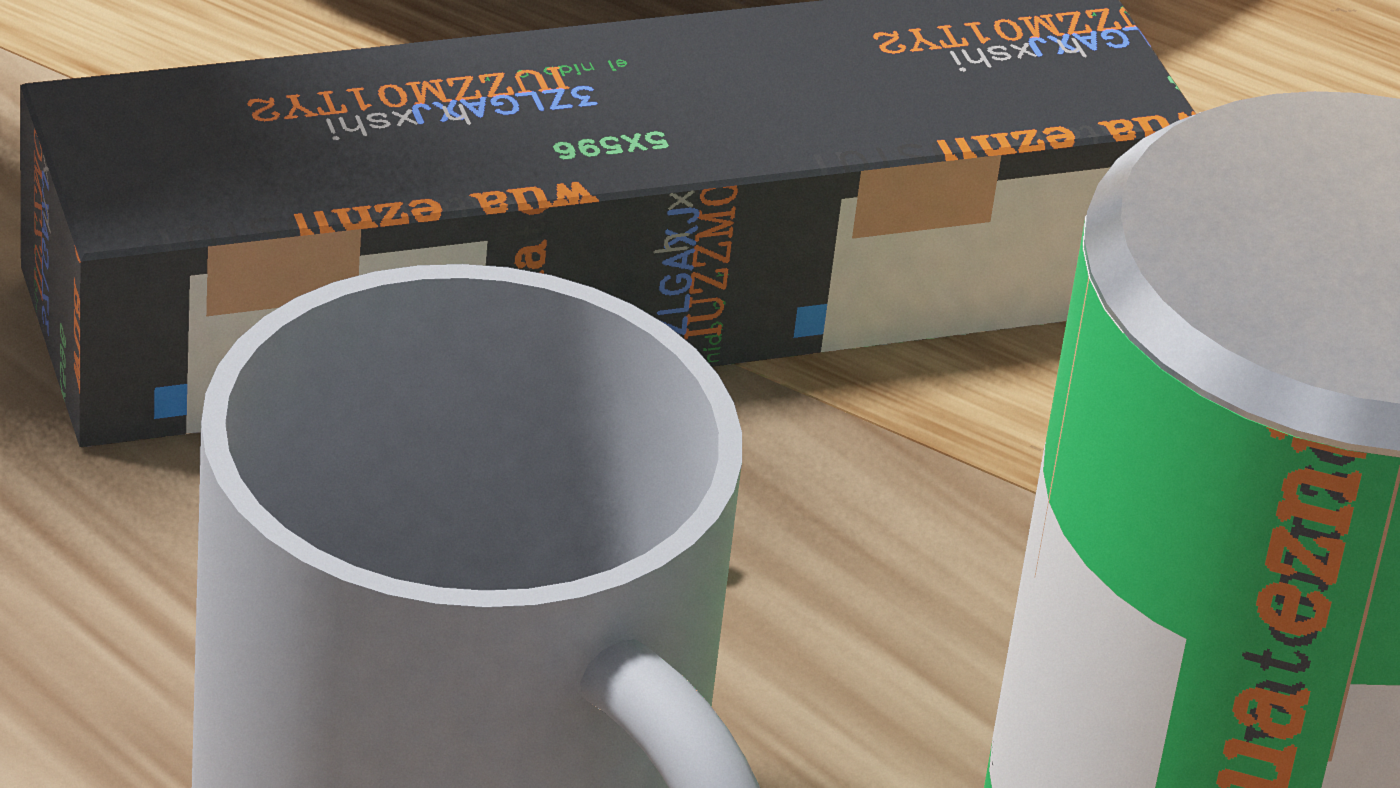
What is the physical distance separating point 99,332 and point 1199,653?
18.8 cm

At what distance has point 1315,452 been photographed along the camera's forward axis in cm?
53.9

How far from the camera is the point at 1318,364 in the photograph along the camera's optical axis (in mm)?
542

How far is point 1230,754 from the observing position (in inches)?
22.47

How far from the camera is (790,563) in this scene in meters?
0.674

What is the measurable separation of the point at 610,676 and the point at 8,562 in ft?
0.460

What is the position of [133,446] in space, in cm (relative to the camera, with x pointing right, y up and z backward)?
(-8.6, -0.8, -68.2)

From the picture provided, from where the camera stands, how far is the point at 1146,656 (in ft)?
1.869

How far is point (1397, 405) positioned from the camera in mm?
537

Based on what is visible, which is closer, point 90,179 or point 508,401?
point 508,401

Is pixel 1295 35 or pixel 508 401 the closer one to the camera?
pixel 508 401

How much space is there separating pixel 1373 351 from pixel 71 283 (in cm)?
21.4

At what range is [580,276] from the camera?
688 mm

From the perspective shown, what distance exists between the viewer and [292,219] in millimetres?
668

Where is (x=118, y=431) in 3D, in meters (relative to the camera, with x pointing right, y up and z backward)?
(-0.088, -0.006, -0.679)

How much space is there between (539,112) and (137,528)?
0.091 metres

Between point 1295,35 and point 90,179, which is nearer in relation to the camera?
point 90,179

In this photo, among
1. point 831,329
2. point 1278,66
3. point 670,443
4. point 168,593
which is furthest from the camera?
point 1278,66

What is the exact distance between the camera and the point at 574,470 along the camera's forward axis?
61.2 cm

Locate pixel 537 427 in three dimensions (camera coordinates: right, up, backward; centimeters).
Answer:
(-2.2, -0.5, -61.0)

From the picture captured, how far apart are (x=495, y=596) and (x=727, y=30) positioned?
7.61 inches

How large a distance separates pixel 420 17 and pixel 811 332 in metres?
0.111

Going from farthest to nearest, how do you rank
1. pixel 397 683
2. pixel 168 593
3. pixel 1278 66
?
pixel 1278 66
pixel 168 593
pixel 397 683
